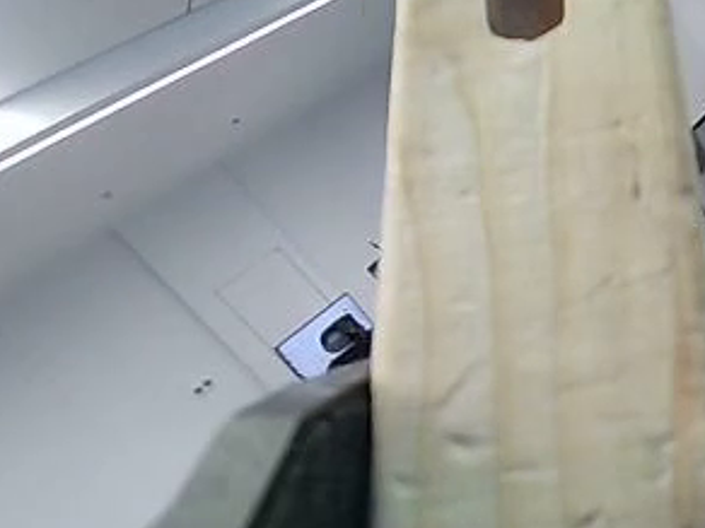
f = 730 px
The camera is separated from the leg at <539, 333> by 7.5 cm.
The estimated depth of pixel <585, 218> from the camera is 8.0 cm.
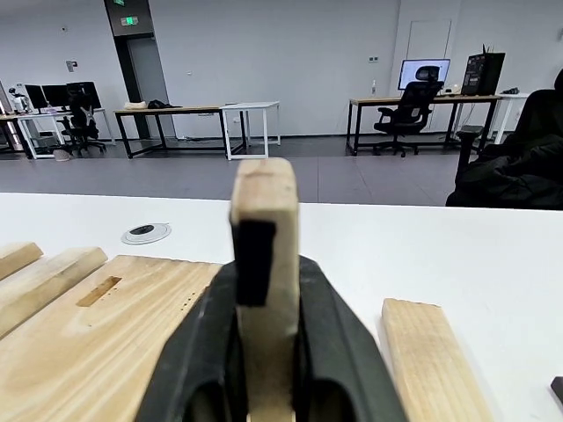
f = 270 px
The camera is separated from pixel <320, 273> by 7.4 cm.
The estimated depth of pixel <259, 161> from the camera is 7.1 cm.
